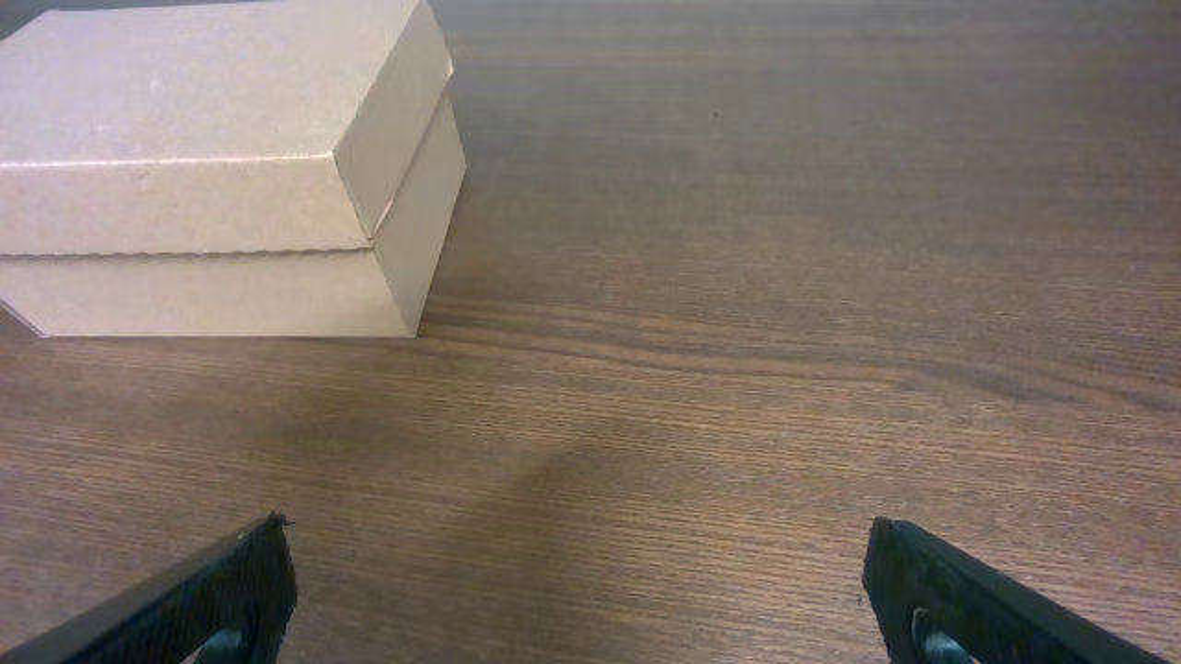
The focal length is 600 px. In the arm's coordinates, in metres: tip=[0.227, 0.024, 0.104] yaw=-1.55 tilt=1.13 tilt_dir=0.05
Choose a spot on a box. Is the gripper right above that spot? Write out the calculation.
Box: at (231, 154)
Going straight down, the gripper lands: below the picture
Gap right in the picture ≈ -0.125 m
Gap up in the picture ≈ 0.144 m
Picture right, in the arm's axes = (cos(yaw), sin(yaw)) = (cos(-1.55), sin(-1.55)) = (0.021, -1.000)
Picture up, in the arm's axes = (-sin(yaw), cos(yaw)) = (1.000, 0.021)
Move = gap right * picture right + gap up * picture up = -0.125 * (0.021, -1.000) + 0.144 * (1.000, 0.021) = (0.141, 0.128) m
Target = tip + move = (0.227, 0.024) + (0.141, 0.128) = (0.368, 0.152) m
Distance to move = sqrt(0.141^2 + 0.128^2) = 0.190 m
Lined up (within 0.02 m)? 0.190 >= 0.02, so no
